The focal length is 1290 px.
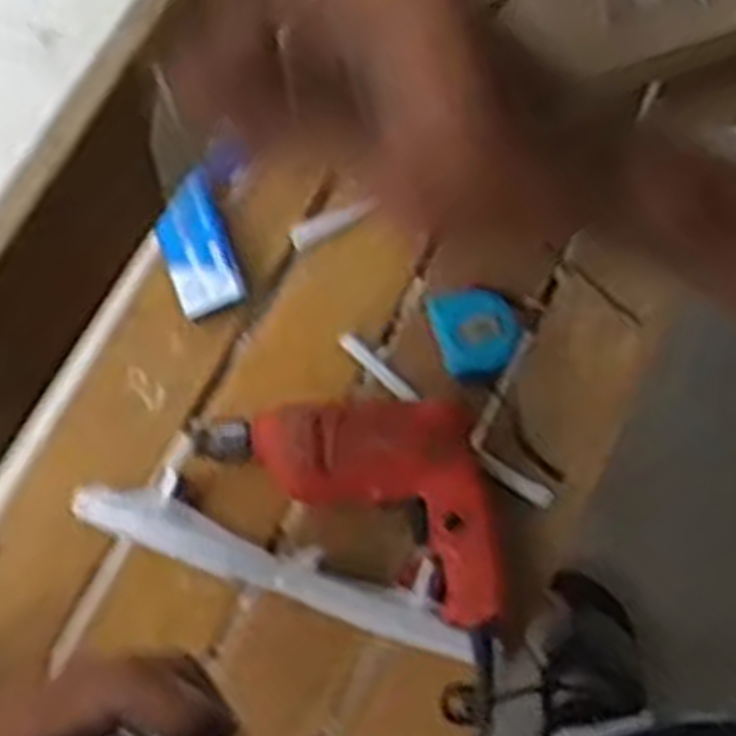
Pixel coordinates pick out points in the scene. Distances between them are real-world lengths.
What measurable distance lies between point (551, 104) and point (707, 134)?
83.8cm

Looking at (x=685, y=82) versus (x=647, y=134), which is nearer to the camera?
(x=647, y=134)

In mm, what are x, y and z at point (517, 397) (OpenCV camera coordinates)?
(121, 24, 1040)

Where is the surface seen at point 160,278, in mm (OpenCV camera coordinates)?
(-169, -74, 1052)

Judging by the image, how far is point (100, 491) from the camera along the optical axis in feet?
3.24

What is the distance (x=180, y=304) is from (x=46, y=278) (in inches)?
10.74

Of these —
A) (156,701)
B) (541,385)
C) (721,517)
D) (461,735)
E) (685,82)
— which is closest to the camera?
(156,701)

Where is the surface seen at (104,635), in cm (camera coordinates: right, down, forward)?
(-19.9, 20.1, 99.7)

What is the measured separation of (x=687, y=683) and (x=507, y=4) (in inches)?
31.55

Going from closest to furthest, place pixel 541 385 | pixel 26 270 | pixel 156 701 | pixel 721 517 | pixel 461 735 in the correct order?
1. pixel 156 701
2. pixel 26 270
3. pixel 461 735
4. pixel 541 385
5. pixel 721 517

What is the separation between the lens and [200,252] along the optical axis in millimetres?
1047

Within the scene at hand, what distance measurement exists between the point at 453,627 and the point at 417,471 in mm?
117

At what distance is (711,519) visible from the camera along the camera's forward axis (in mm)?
1417

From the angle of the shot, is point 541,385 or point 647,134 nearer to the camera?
point 647,134

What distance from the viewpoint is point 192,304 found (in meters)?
1.05

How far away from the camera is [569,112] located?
1.194 feet

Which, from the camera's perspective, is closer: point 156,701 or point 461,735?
point 156,701

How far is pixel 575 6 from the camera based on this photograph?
111.5 centimetres

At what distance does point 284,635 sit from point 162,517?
0.13 m

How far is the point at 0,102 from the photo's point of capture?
1.58 metres

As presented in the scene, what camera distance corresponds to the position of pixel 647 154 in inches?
14.55

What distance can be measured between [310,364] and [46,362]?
0.30 m

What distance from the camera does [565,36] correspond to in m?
1.13
